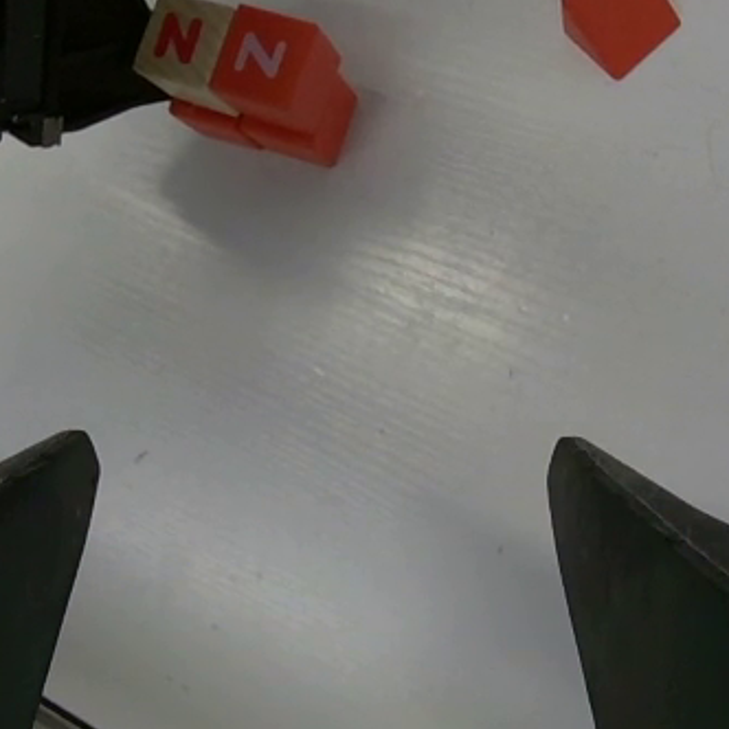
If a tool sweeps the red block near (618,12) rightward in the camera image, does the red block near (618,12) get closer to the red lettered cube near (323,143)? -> No
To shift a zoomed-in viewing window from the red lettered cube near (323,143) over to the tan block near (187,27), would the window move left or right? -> Left
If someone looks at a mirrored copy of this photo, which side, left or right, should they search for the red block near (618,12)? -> Left
